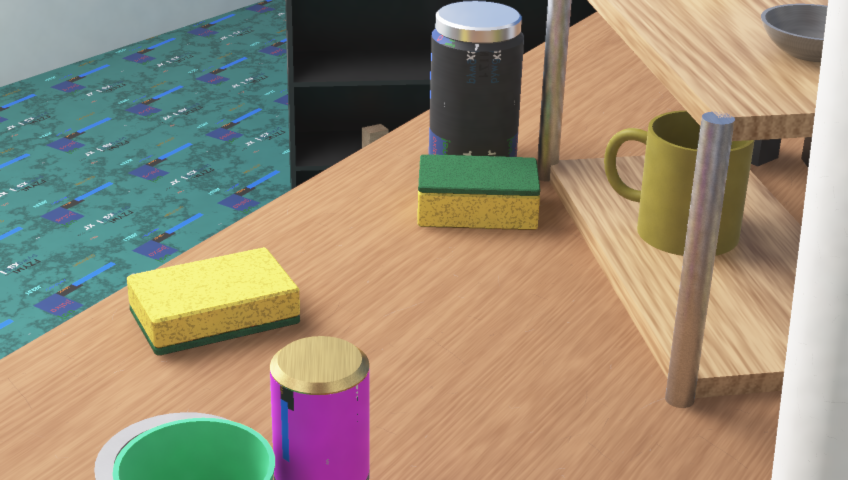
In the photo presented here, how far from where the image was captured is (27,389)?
910mm

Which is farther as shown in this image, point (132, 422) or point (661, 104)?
point (661, 104)

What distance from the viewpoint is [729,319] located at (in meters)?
0.981

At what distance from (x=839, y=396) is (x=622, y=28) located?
1.863ft

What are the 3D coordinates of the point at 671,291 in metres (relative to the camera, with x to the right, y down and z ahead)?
(0.189, 0.039, 1.015)

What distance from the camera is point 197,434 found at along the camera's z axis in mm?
733

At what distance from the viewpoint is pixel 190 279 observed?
3.237 feet

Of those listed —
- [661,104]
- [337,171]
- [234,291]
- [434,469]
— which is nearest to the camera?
[434,469]

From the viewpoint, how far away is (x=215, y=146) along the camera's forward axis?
2.861 m

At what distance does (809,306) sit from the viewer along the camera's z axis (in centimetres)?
46.1

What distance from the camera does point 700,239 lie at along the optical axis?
2.779 feet

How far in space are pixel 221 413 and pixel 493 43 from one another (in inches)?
17.09

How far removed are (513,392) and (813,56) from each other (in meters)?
0.305

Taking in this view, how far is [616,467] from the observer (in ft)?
2.785

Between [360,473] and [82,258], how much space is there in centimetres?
178.9

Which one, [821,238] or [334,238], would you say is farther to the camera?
[334,238]

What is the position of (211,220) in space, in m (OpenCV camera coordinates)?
(-0.408, -0.037, 2.558)
